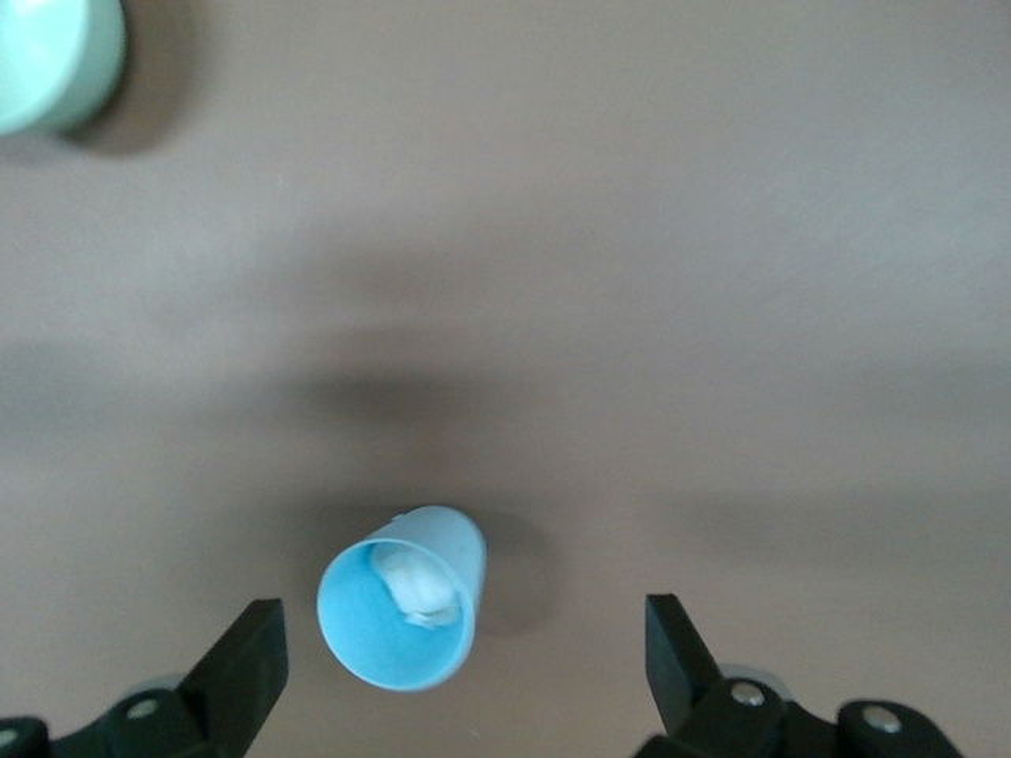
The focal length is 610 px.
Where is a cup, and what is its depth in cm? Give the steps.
Location: (398, 599)
Endpoints: (384, 687), (413, 511)
Span in the image = √((413 - 384)² + (687 - 511)²) = 178 px
True span ≈ 8.9 cm
Distance from the camera = focal length × true span / span in the image = 610 × 8.9 / 178 = 30.5 cm
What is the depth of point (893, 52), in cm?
29.2
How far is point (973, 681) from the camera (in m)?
0.322
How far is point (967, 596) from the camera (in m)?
0.318
